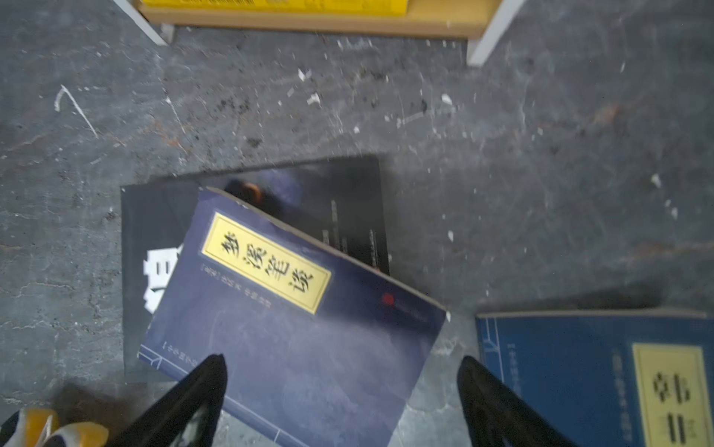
**For the navy book at (294, 329) to have a smaller x coordinate than the larger black book at (154, 216), which way must the x-axis increase across the image: right or left?**
left

**Is the blue book at (560, 368) neither left of the centre nor in the exact middle of the photo?**
yes

**From the viewpoint of someone facing the lens, which side is the blue book at (560, 368) on when compared to the larger black book at (154, 216), right or left?**
left

**Turn the image a quarter turn anticlockwise: which of the larger black book at (154, 216) or the navy book at (294, 329) is then nearer the right-hand edge?**
the navy book

